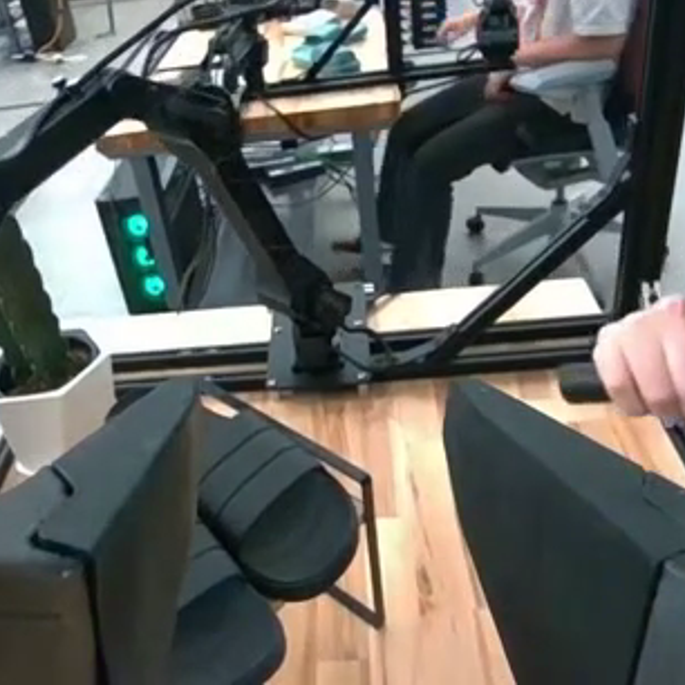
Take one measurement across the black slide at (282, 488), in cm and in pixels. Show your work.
Real size ≈ 9.0 cm
Edge pixels: (219, 538), (318, 461)
Apparent size = √((318 - 219)² + (538 - 461)²) = 125 px
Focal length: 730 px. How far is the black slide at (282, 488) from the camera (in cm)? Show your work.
Depth = focal length × real size / apparent size = 730 × 9.0 / 125 = 52.6 cm
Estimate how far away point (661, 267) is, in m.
0.786
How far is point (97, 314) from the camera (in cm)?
280.7
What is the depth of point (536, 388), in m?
0.842
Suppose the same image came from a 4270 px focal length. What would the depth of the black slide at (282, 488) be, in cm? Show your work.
Depth = focal length × real size / apparent size = 4270 × 9.0 / 125 = 307.4 cm
